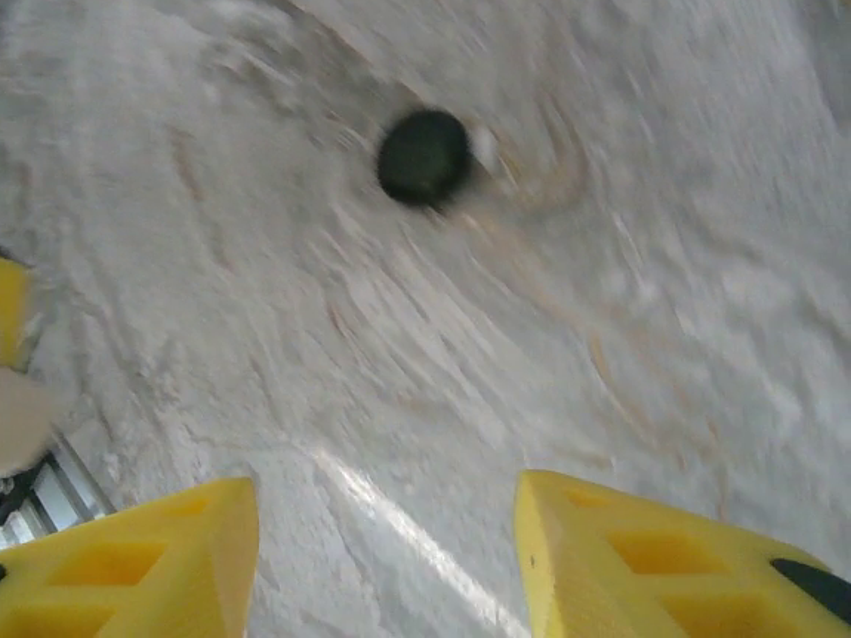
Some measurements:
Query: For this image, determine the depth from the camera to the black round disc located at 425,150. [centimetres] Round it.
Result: 27 centimetres
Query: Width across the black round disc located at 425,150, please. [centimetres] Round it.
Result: 5 centimetres
